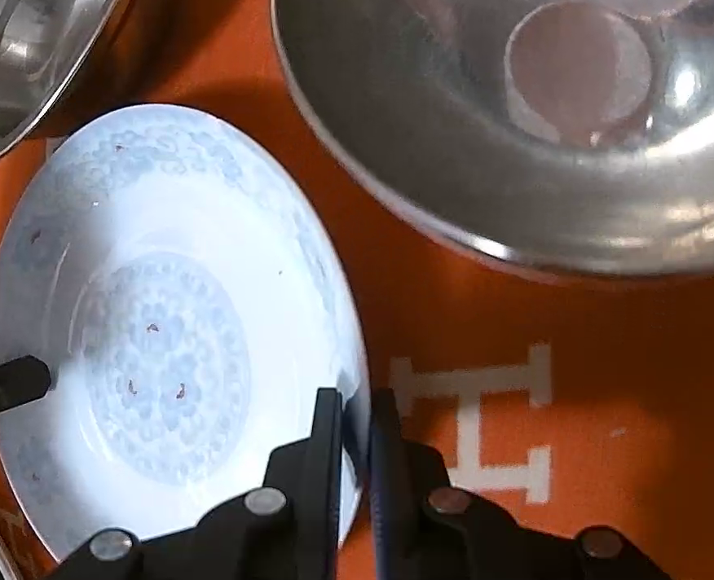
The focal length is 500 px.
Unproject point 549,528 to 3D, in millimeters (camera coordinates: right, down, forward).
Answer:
(54, 67, 121)

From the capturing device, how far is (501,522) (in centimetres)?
7.3

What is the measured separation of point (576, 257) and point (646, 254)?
0.011m

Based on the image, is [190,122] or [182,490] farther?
[182,490]

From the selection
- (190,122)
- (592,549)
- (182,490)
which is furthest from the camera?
(182,490)

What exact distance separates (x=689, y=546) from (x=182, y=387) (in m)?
0.169

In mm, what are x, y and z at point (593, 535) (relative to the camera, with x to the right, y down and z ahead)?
(39, 41, 68)

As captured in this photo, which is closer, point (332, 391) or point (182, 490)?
point (332, 391)

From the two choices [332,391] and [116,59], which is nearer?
[332,391]

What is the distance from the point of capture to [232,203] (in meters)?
0.147

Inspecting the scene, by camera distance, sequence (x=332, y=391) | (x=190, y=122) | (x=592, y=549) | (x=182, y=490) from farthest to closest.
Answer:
(x=182, y=490) → (x=190, y=122) → (x=332, y=391) → (x=592, y=549)

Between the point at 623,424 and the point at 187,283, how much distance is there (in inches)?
5.53

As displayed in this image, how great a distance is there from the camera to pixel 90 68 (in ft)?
0.464

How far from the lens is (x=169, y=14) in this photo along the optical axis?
176mm

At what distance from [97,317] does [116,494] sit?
0.235ft

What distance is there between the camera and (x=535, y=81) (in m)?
0.103

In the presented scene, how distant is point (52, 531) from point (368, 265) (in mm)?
167

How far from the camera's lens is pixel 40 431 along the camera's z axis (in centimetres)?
17.5

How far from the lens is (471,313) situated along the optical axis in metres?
0.133

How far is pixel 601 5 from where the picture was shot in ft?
0.301

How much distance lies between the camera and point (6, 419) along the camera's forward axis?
16.9 centimetres

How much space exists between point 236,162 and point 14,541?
0.267 m

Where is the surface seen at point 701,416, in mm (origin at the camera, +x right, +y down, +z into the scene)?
(92, 35, 107)
